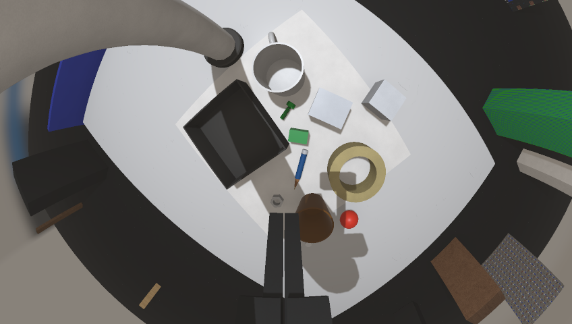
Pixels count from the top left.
How much distance lies between the bolt at (287, 109) and the block at (298, 136), point to point?
0.060 m
Give me the depth of the point at (189, 244).
1.593 m
I'd like the distance from the camera to the cup at (313, 219).
0.447 m
Next, the distance between the marker at (300, 167) and the cup at (313, 219).
0.123 m
